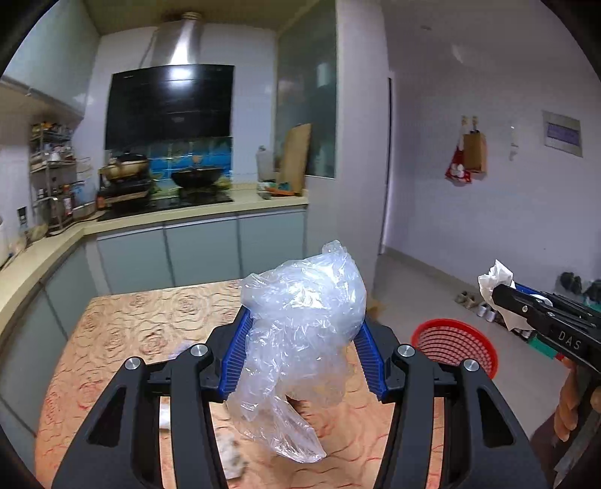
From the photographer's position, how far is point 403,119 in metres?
1.99

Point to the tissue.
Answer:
[496, 280]

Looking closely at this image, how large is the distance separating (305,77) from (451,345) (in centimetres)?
141.8

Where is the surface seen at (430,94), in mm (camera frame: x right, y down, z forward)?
(1269, -1514, 1614)

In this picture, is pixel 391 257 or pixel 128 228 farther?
pixel 391 257

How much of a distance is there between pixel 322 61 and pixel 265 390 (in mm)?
1318

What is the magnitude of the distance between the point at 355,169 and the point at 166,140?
1.14 meters

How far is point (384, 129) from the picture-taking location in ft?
3.30

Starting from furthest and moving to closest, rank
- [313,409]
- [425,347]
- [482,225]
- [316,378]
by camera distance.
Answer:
[482,225], [425,347], [313,409], [316,378]

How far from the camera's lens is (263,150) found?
153.8cm

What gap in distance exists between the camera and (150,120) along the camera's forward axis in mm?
1028

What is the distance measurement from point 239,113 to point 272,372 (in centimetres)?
168.4

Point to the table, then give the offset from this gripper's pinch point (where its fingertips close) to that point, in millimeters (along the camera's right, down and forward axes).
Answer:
[124,339], offset (-350, 142, 206)

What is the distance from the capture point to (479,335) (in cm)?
37.6

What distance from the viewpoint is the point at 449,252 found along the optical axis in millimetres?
1874

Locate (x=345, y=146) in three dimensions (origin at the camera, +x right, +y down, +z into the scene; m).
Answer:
(0.198, -0.456, 0.935)

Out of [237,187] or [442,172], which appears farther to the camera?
[442,172]

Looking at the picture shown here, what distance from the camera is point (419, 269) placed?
218.6cm

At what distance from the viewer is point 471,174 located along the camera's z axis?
4.956ft

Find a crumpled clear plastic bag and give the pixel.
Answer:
(304,331)
